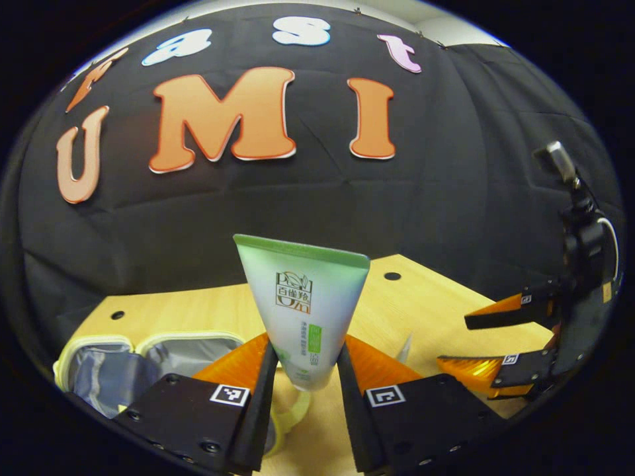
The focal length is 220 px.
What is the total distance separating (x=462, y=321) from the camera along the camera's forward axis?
36.2cm

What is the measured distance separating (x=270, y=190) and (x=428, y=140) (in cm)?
61.8

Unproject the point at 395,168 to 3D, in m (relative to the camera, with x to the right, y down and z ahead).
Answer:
(0.261, -0.261, 0.639)

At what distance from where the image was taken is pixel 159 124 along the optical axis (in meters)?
0.347

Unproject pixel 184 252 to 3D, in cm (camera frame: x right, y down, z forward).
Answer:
(-37.3, 4.6, 50.8)

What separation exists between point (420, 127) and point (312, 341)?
0.827 meters

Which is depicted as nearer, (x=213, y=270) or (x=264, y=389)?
(x=264, y=389)

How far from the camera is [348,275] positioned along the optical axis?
0.076 m

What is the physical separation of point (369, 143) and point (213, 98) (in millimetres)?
471

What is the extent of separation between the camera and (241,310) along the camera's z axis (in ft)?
1.584

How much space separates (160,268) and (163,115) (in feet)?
1.612

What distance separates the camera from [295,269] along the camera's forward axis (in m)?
0.078

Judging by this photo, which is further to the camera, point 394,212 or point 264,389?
point 394,212

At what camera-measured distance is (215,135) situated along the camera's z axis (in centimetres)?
41.6

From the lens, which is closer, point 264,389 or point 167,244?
point 264,389

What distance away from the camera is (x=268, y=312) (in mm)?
92

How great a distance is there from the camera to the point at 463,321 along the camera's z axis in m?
0.362
